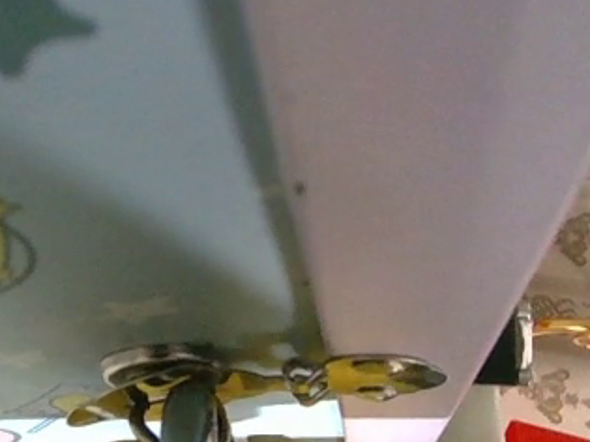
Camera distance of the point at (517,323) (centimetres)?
About 20.7 cm
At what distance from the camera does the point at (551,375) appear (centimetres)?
About 67.6 cm
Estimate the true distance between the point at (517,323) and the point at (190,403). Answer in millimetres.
About 155 mm
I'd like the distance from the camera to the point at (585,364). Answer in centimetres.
About 67.3 cm
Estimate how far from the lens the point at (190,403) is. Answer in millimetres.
About 69 mm
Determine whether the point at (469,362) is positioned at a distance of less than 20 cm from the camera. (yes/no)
Yes
